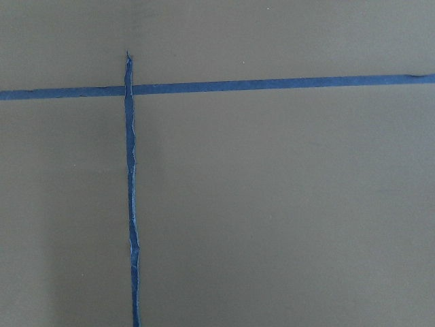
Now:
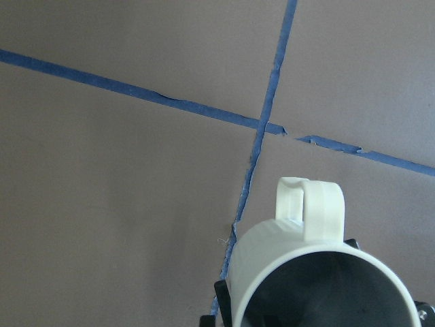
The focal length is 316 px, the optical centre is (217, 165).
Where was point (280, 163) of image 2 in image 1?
out of view
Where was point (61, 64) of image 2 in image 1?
[325, 76]
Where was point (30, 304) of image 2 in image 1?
[347, 295]
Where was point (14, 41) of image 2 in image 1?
[287, 70]
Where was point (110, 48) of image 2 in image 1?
[358, 51]
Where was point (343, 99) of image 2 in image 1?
out of view
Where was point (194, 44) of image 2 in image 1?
[426, 24]
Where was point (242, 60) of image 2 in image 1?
out of view
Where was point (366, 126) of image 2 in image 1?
out of view
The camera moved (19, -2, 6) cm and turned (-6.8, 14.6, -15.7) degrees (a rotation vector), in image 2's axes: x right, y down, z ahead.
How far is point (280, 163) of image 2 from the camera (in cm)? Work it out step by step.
In image 1: out of view, so can't triangulate
Estimated depth ≈ 34.1 cm
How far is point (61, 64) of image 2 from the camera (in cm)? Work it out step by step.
In image 1: (325, 76)
Lens distortion: small
Corrected for the turn = (325, 76) rotated by (6.8, -14.6, 15.7) degrees = (268, 63)
Parallax in x = 268 − 61 = 207 px
Pixels from centre = 268 − 217 = 51 px
Depth = (focal length × move right − pixels from centre × move ahead) ÷ parallax = (316 × 19 − 51 × 6) ÷ 207 = (6004 − 306) ÷ 207 = 5698 ÷ 207 = 27.5 cm
